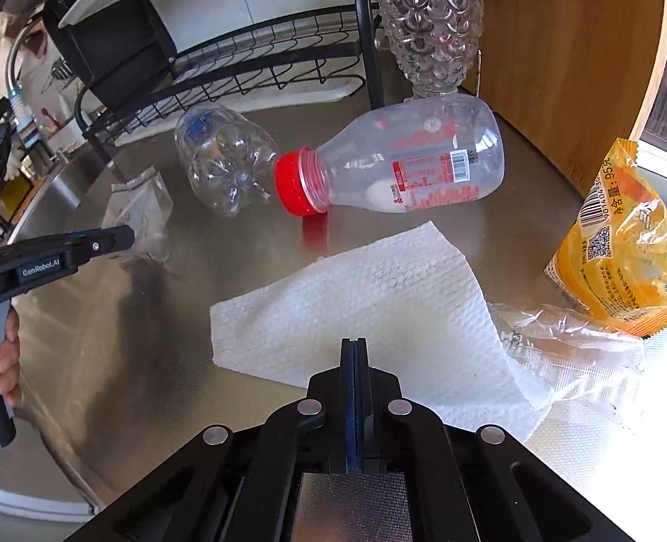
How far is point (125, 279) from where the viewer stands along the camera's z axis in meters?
0.196

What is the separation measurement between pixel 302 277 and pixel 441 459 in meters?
0.112

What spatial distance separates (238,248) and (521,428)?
184 mm

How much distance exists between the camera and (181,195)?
9.18 inches

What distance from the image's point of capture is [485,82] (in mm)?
202

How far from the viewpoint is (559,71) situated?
11.6 cm

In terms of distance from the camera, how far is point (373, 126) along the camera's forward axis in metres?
0.135

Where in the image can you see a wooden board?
(568, 54)

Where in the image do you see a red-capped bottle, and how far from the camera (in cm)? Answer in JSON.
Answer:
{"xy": [399, 165], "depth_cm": 13.0}

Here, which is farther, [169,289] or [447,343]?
[169,289]

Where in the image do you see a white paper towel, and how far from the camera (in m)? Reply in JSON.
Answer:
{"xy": [364, 305], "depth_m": 0.133}

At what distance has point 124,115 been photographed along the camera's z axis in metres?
0.239

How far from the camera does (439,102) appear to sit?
0.412 ft

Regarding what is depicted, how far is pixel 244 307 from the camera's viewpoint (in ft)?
0.514

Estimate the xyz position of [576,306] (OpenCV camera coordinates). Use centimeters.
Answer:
(12.7, 1.8, 11.8)

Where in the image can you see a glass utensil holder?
(430, 20)

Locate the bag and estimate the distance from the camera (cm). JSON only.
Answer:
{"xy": [143, 208], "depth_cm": 19.2}

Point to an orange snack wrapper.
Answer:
(622,244)

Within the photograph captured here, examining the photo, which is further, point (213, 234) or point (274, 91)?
point (274, 91)

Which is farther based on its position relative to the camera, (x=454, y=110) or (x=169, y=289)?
(x=169, y=289)

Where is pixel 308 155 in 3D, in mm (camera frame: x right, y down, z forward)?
(-14, -64, 157)

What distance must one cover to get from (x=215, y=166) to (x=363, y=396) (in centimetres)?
14.6

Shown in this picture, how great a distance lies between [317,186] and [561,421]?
0.560 feet
